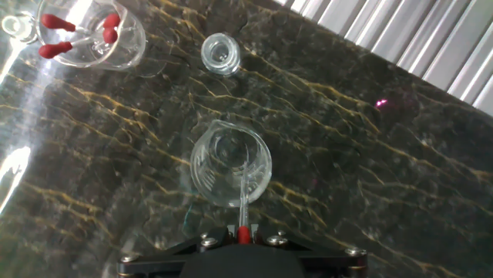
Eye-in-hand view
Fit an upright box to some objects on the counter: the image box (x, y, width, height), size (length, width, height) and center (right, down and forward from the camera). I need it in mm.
1. small clear glass bottle: [201, 33, 39, 43], [48, 42, 77], [-30, -99, 420] mm

